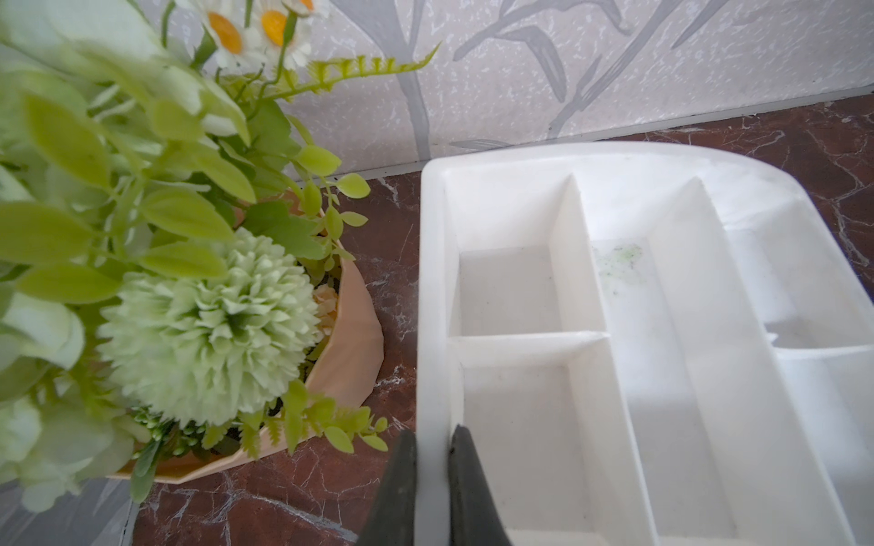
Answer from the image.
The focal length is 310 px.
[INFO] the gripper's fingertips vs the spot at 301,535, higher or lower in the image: higher
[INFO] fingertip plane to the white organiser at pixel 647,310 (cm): 6.4
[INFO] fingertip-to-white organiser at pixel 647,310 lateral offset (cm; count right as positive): +10.5
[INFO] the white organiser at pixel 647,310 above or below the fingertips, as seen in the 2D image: above
